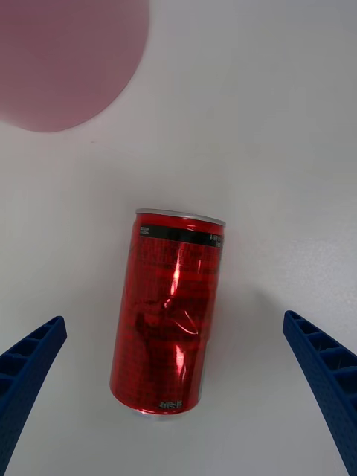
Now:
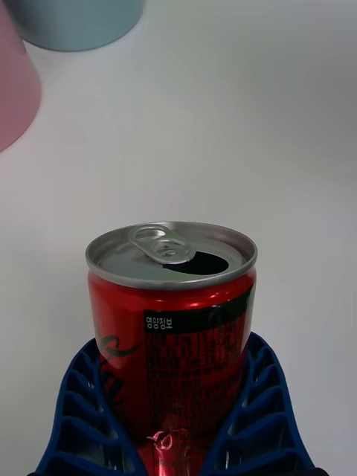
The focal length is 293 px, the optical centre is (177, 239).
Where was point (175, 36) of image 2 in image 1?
out of view
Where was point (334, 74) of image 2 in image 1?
out of view
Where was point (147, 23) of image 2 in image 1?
out of view
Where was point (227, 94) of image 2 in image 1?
out of view
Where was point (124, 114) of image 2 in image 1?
[265, 15]
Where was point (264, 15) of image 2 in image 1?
out of view
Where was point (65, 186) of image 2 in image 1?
[196, 136]
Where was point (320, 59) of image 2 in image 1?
out of view
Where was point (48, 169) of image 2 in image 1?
[172, 115]
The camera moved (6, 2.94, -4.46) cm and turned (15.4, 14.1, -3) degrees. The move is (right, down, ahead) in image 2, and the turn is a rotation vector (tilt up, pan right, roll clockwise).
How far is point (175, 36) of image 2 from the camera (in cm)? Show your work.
In image 1: out of view, so can't triangulate
Estimated depth ≈ 30.0 cm
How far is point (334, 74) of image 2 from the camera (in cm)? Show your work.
In image 1: out of view, so can't triangulate
Estimated depth ≈ 27.8 cm
